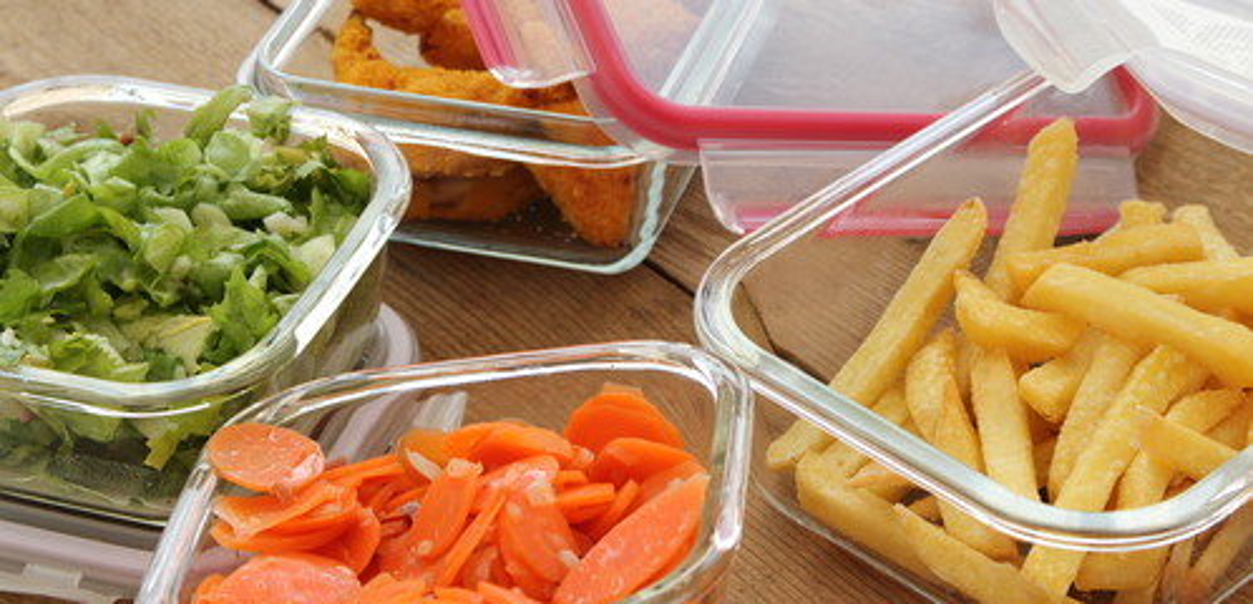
How wide should I open the fingers to get around the french fry located at 896,328, in millimetres?
Answer:
12 mm.
Report the point-to-point distance between the french fry located at 896,328 and the fried chicken piece located at 590,190. Answer in millimetres.
Answer:
125 mm.
Which is more close to camera, the orange carrot slice located at 275,539 or the fried chicken piece located at 590,190?
Answer:
The orange carrot slice.
